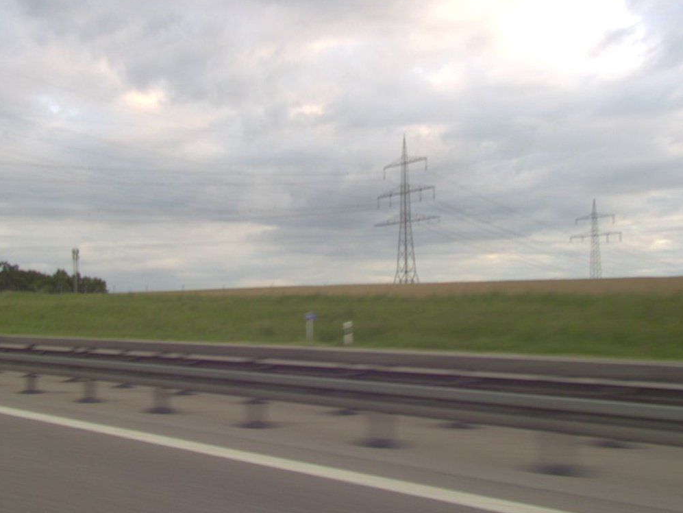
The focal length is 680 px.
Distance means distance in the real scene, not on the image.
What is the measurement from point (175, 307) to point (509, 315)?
25.9 meters

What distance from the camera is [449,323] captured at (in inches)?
1169

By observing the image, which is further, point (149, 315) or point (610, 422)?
point (149, 315)

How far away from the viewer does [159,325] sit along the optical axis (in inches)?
1593

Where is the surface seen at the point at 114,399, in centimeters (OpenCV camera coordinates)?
(-414, 251, 1201)

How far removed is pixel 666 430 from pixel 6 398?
10.2 meters

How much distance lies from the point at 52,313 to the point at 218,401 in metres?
47.3

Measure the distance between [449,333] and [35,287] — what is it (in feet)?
178

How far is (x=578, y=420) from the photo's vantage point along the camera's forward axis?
6.06m

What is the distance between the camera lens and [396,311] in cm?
3474

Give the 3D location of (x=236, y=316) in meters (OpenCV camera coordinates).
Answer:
(-6.49, 3.61, 41.40)

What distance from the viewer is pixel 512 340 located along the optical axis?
2559 cm

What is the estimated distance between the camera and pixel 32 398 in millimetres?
11703

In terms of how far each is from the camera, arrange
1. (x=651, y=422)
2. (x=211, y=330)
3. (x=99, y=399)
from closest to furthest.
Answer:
1. (x=651, y=422)
2. (x=99, y=399)
3. (x=211, y=330)

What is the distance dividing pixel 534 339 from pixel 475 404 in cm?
2005

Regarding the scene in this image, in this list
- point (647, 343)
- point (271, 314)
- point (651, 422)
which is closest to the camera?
point (651, 422)

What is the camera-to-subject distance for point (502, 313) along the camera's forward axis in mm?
30754

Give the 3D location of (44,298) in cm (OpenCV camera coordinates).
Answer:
(-2960, 405, 6591)

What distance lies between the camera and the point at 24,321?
52426mm

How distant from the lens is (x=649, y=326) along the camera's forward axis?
23764mm

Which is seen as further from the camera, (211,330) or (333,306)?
(333,306)

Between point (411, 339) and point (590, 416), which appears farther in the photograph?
point (411, 339)

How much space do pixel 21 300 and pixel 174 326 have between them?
34.5 metres
